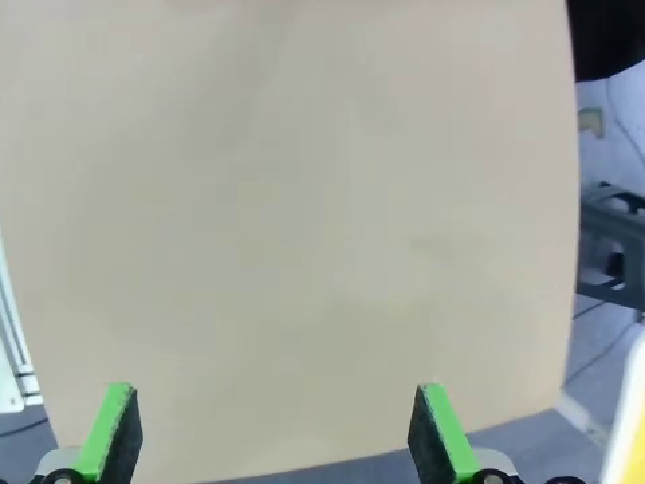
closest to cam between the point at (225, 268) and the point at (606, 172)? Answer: the point at (225, 268)
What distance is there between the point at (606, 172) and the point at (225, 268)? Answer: 1609 millimeters
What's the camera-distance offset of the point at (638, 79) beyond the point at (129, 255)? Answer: 1110 millimeters
